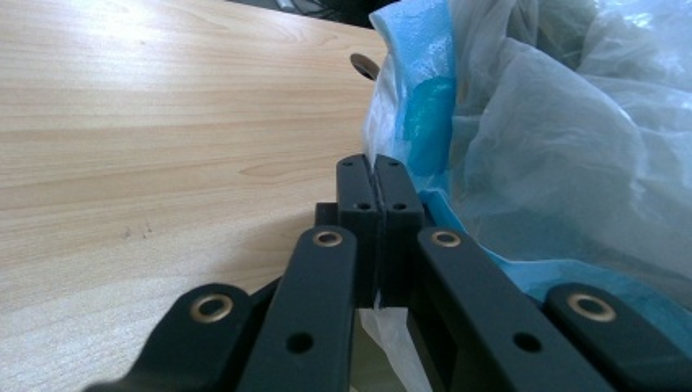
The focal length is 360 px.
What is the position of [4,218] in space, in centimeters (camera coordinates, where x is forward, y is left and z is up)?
(17.0, 16.5, -1.1)

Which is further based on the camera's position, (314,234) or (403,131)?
(403,131)

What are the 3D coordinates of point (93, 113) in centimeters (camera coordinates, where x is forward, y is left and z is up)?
(22.3, 16.0, 5.2)

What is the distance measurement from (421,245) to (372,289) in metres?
0.023

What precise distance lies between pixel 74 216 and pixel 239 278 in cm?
9.2

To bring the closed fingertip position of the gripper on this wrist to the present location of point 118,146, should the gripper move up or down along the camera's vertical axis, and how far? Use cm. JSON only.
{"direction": "up", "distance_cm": 2.6}

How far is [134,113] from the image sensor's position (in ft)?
0.778

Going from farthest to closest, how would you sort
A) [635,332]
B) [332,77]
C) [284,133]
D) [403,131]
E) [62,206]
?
[332,77]
[284,133]
[62,206]
[403,131]
[635,332]

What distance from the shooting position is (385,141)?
0.138 m

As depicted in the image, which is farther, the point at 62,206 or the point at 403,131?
the point at 62,206

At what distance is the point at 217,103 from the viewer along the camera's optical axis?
0.922 ft

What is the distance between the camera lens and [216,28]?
0.333 meters

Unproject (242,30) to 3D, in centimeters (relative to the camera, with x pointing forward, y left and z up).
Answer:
(35.4, 10.4, 16.6)

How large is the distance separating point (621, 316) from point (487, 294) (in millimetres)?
21

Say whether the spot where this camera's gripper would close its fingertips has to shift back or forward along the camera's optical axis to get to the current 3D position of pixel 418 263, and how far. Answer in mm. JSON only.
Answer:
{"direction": "back", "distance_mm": 31}

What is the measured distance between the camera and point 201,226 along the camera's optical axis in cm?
21.8

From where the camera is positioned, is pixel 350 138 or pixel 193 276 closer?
pixel 193 276

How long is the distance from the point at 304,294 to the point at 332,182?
240 mm

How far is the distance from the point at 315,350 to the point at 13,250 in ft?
0.622

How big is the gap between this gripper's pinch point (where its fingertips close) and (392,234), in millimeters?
27

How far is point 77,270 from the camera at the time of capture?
0.567 feet

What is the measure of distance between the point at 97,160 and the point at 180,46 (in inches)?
5.40

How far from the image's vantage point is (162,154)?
9.11 inches

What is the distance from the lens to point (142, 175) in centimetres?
21.7

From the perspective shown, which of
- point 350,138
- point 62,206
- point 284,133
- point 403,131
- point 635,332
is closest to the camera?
point 635,332

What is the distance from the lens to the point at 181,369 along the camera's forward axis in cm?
4.8

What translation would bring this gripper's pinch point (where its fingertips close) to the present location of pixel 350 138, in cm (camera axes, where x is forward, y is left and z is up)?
(23.7, 0.1, 5.2)
